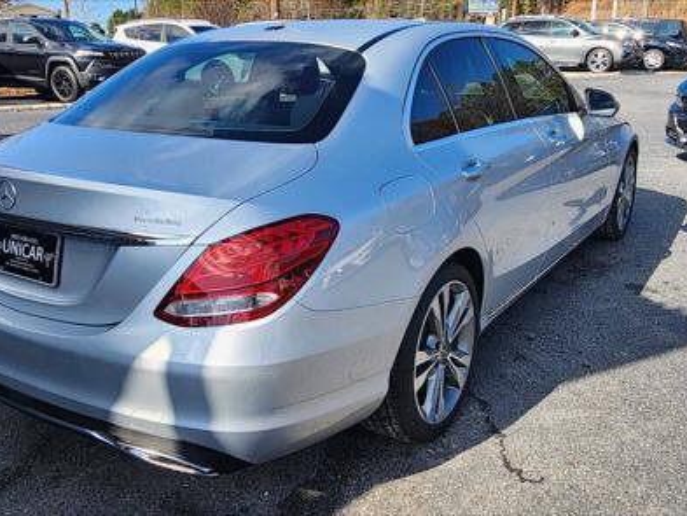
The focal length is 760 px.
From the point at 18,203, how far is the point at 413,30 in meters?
1.82

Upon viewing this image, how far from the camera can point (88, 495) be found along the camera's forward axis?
2544 mm

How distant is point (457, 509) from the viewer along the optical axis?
98.7 inches

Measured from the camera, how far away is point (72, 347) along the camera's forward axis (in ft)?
7.15

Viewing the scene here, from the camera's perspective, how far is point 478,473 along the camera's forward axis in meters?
2.72

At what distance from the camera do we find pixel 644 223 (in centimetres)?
616

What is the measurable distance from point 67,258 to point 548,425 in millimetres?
1943

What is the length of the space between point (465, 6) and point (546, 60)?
3050cm

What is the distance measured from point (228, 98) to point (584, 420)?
1.90 meters

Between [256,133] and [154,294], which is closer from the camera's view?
[154,294]

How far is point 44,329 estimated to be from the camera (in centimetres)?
224

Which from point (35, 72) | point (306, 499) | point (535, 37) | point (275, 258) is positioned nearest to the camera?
point (275, 258)

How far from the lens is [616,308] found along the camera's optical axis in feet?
14.1

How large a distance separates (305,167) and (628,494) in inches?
61.4

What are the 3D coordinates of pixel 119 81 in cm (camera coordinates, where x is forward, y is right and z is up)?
(327, -97, 77)

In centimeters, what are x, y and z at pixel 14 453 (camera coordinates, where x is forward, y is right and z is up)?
(276, -121, -72)

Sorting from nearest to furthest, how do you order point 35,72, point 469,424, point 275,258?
1. point 275,258
2. point 469,424
3. point 35,72

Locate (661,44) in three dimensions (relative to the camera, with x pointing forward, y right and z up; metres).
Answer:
(22.83, 9.50, 6.37)

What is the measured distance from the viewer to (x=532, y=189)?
139 inches

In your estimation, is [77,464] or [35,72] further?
[35,72]

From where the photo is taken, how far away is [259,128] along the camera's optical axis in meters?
2.62

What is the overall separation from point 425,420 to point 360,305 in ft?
2.40

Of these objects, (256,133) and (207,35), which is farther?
(207,35)
